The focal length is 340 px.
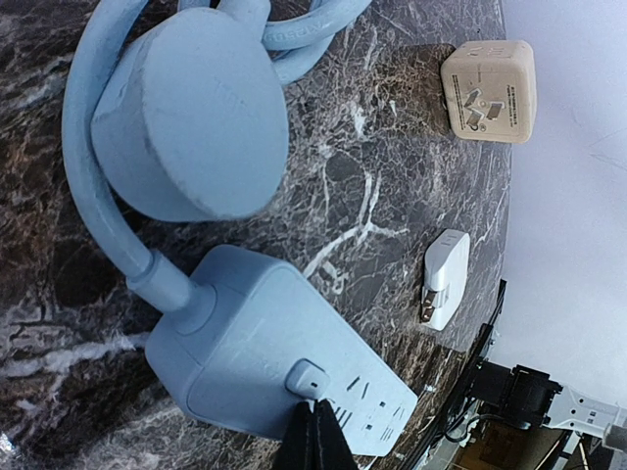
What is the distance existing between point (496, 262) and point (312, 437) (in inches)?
18.12

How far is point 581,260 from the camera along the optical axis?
1.481 feet

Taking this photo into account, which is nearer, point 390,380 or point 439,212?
point 390,380

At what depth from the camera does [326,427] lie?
74 millimetres

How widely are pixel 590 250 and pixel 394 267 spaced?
509 mm

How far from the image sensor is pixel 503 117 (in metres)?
0.173

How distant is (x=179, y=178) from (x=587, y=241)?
2.068 feet

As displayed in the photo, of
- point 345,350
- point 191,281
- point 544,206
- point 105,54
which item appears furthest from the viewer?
point 544,206

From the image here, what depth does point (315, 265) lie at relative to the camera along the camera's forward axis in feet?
0.424

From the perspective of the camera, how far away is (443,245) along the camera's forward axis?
21.1cm

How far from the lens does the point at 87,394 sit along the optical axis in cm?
7.0

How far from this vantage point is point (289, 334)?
0.268ft

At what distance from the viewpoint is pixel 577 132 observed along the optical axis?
37.6 centimetres

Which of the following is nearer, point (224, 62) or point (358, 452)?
point (224, 62)

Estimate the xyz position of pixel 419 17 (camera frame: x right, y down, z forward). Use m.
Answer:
(0.066, -0.126, 0.158)

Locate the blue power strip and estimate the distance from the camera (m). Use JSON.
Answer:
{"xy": [265, 343], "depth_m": 0.076}

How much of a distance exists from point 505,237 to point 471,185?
259 mm

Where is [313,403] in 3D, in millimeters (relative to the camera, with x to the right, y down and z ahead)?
(2, 51, 93)
